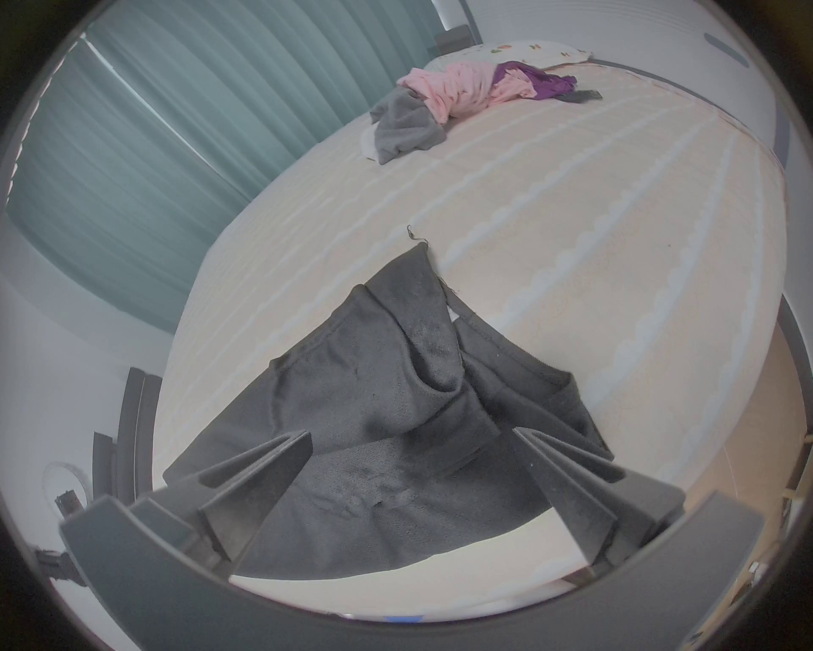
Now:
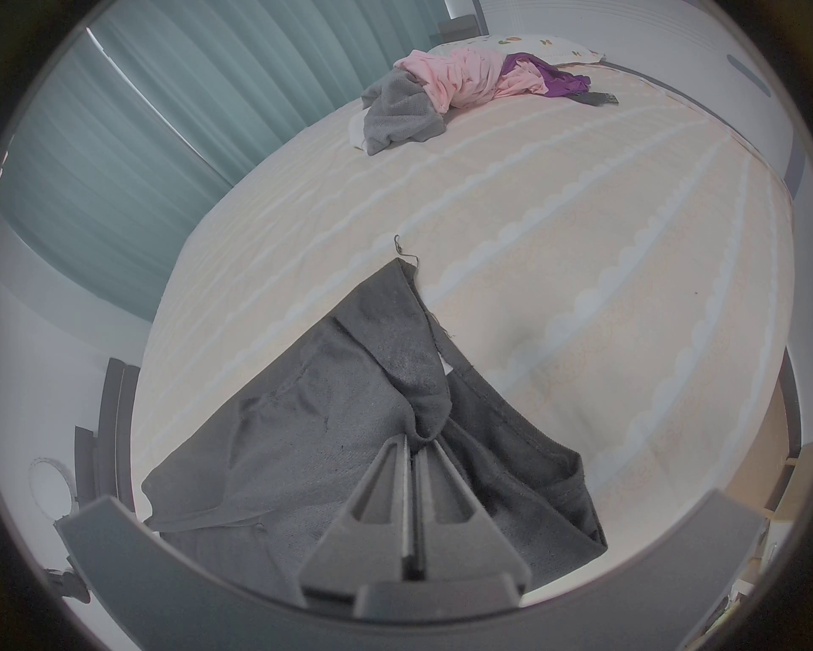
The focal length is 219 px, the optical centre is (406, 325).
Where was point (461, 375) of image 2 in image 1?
[466, 320]
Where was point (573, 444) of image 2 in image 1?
[565, 366]
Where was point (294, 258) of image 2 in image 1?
[321, 252]
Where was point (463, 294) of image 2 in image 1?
[465, 262]
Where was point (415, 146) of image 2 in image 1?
[420, 153]
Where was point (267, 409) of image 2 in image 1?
[301, 369]
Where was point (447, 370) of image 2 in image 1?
[454, 317]
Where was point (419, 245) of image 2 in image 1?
[427, 230]
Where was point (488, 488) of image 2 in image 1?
[495, 405]
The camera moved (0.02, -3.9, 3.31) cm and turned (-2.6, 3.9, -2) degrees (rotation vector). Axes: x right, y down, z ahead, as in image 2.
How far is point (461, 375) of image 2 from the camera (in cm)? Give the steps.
Same point in image 1: (466, 320)
Lens distortion: small
Corrected for the turn = (466, 320) rotated by (2.6, -3.9, 2) degrees = (451, 312)
Disparity in y = 312 − 375 = -63 px
Pixels from centre = 312 − 325 = -13 px
Depth = (focal length × move down − pixels from centre × move ahead) ÷ disparity = (219 × (-3.9) − (-13) × 3.31) ÷ (-63) = (-854.1 − (-43.03)) ÷ (-63) = -811.07 ÷ (-63) = 12.9 cm
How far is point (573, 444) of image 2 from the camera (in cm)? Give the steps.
Same point in image 1: (565, 366)
Lens distortion: too large to triangulate
Estimated depth ≈ 8.9 cm
